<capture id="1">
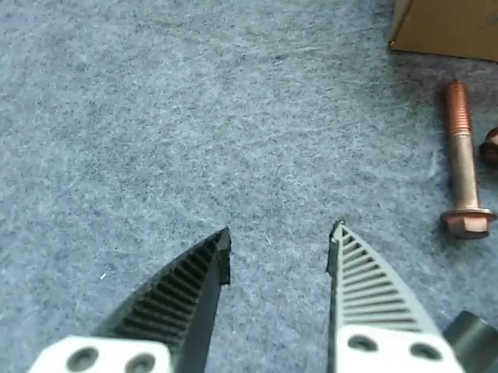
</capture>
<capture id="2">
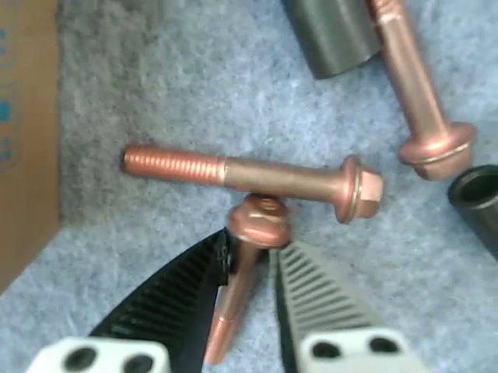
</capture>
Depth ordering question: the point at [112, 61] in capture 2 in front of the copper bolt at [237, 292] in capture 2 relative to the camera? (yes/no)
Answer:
yes
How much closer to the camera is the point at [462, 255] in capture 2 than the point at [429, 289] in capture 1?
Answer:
2.3 centimetres
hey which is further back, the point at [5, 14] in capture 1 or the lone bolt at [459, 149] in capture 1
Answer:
the point at [5, 14] in capture 1
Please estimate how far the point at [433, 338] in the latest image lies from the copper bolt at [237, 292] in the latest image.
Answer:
about 7.9 centimetres
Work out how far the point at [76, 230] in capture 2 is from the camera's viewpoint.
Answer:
about 12.1 centimetres
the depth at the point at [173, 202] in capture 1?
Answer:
about 16.5 centimetres
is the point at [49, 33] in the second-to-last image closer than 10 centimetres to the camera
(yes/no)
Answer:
no
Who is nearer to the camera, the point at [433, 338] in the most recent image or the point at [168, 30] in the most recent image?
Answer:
the point at [168, 30] in the most recent image
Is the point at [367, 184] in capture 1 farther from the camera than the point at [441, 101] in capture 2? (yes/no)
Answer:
yes
